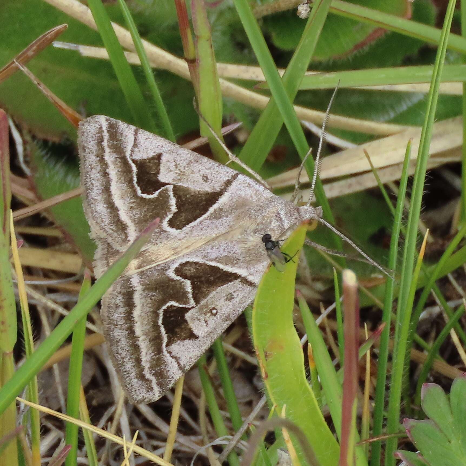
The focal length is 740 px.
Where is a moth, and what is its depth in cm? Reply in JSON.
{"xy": [178, 252], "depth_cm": 4.9}
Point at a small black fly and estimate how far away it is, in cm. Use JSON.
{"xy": [276, 252], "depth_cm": 4.1}
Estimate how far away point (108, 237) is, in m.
0.048
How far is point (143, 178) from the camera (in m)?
0.049
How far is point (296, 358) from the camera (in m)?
0.040
